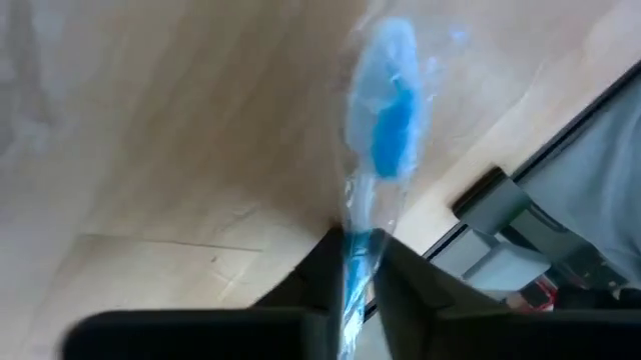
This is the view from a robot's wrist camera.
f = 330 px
Relative to the camera, pixel column 602, row 62 sits at a depth of 0.112 meters.
From the look of it, pixel column 386, row 291 is 0.084 meters from the camera.
Measured point to point, pixel column 594, row 76 and pixel column 386, row 291 are 0.111 meters apart.
Between pixel column 276, row 261 and pixel column 245, row 153, the nearer to the camera turns out to be pixel column 245, row 153.
From pixel column 166, row 147 to pixel column 602, row 62 it is 0.142 meters.
